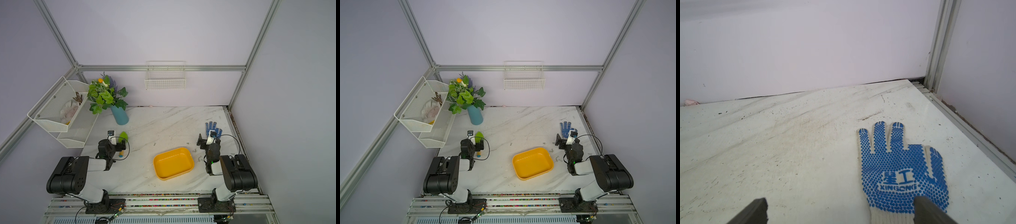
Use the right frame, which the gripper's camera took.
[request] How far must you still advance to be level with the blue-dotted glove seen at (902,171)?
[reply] Estimated 10.3 centimetres.
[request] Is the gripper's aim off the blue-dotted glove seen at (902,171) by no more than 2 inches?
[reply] No.
